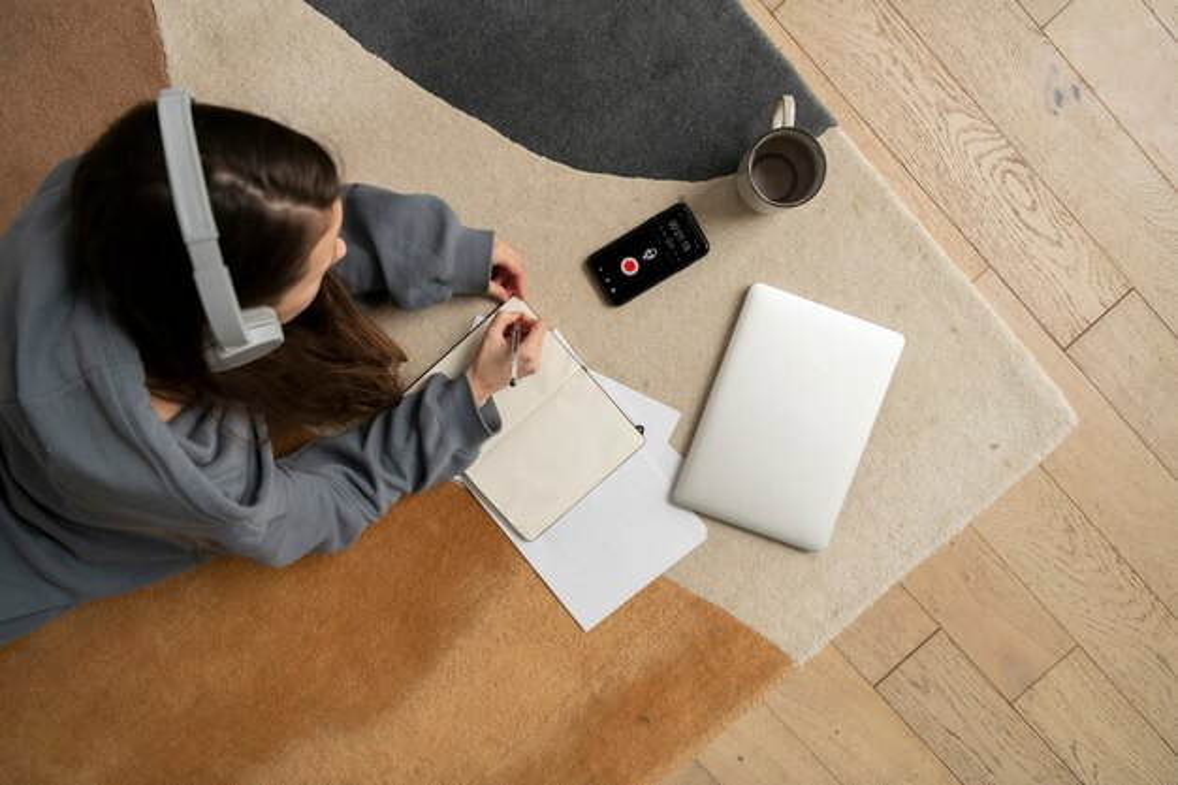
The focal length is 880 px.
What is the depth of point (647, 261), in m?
0.95
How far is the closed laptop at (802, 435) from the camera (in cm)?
93.2
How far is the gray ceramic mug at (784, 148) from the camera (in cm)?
92.0
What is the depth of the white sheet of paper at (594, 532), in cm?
94.5
